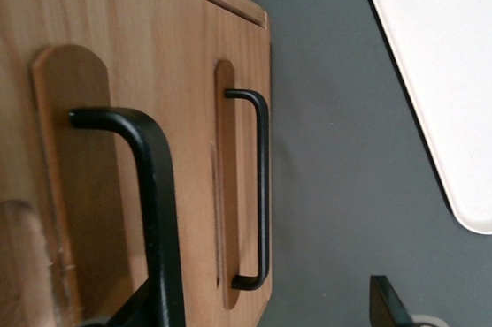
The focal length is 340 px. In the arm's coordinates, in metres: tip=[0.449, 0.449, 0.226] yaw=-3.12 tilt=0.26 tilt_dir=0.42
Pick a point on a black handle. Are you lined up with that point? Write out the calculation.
Black handle: pixel (242, 282)
Going straight down, the gripper lands at: (331, 164)
Gap right in the image ≈ -0.060 m
Gap up in the image ≈ -0.077 m
Image right, in the arm's axes = (cos(yaw), sin(yaw)) = (cos(-3.12), sin(-3.12)) = (-1.000, -0.022)
Image up, in the arm's axes = (-sin(yaw), cos(yaw)) = (0.022, -1.000)
Move = gap right · image right + gap up · image up = -0.060 · (-1.000, -0.022) + (-0.077) · (0.022, -1.000) = (0.058, 0.078) m
Goal = tip + move = (0.449, 0.449) + (0.058, 0.078) = (0.507, 0.527) m
Distance to move = √(0.058² + 0.078²) = 0.097 m
Lined up (within 0.02 m)? 0.097 ≥ 0.02, so no
